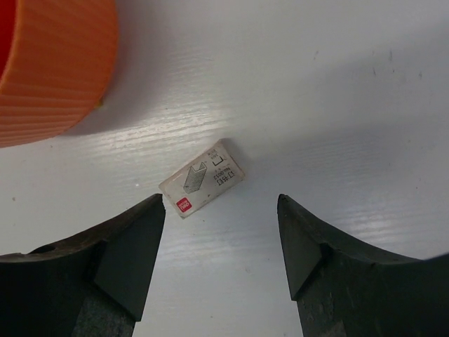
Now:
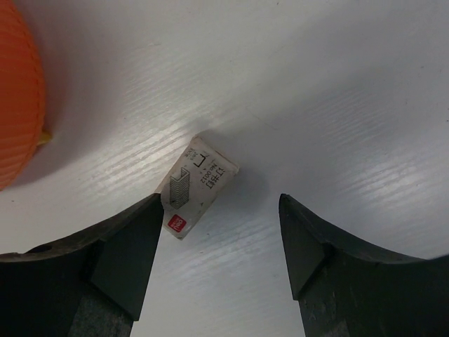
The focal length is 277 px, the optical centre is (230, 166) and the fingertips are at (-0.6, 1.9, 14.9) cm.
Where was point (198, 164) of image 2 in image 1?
[215, 163]
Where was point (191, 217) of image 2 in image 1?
[196, 203]
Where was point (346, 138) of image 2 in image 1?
[336, 178]
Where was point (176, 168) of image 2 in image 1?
[197, 162]
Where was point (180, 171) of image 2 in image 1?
[200, 165]
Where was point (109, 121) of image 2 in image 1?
[153, 107]
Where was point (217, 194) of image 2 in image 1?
[223, 191]
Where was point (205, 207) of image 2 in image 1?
[211, 198]
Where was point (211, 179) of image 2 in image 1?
[222, 178]
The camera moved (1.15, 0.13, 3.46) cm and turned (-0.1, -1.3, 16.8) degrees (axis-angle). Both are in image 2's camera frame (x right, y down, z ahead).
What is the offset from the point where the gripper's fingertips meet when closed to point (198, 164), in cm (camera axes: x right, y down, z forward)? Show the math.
In image 1: (215, 163)
Lens distortion: small
Corrected for the turn = (215, 163) rotated by (0.1, 1.3, -16.8) degrees = (221, 166)
Shift in x = 221 - 198 = 23 px
Pixels from centre = 221 - 230 = -9 px
Depth = (focal length * move right - pixels from centre * move ahead) / shift = (277 * 1.15 - (-9) * 3.46) / 23 = (318.55 - (-31.14)) / 23 = 349.69 / 23 = 15.2 cm
Right of the camera = (x - centre x) * depth / focal length = (198 - 230) * 15.2 / 277 = -1.8 cm
Down from the camera = (y - centre y) * depth / focal length = (164 - 166) * 15.2 / 277 = -0.1 cm
Offset = (right, down, depth) - fingertips = (-1.8, -0.1, 15.2) - (-0.6, 1.9, 14.9) = (-1.2, -2.0, 0.3) cm
Is that point where the fingertips would close? no
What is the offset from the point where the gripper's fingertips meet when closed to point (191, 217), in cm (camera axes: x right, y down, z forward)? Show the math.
In image 1: (196, 203)
Lens distortion: small
Corrected for the turn = (196, 203) rotated by (0.1, 1.3, -16.8) degrees = (214, 210)
Shift in x = 214 - 191 = 23 px
Pixels from centre = 214 - 230 = -16 px
Depth = (focal length * move right - pixels from centre * move ahead) / shift = (277 * 1.15 - (-16) * 3.46) / 23 = (318.55 - (-55.36)) / 23 = 373.91 / 23 = 16.3 cm
Right of the camera = (x - centre x) * depth / focal length = (191 - 230) * 16.3 / 277 = -2.3 cm
Down from the camera = (y - centre y) * depth / focal length = (217 - 166) * 16.3 / 277 = 3.0 cm
Offset = (right, down, depth) - fingertips = (-2.3, 3.0, 16.3) - (-0.6, 1.9, 14.9) = (-1.7, 1.1, 1.4) cm
Is that point where the fingertips would close? maybe
